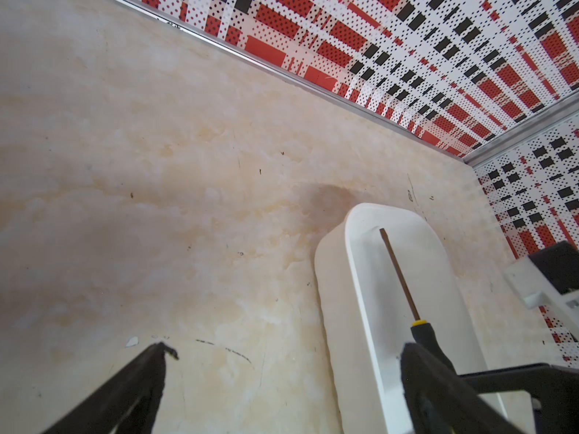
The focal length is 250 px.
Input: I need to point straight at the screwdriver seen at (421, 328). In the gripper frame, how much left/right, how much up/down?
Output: Right: 131 millimeters and down: 99 millimeters.
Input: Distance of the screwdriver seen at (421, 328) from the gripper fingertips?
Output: Approximately 190 millimeters.
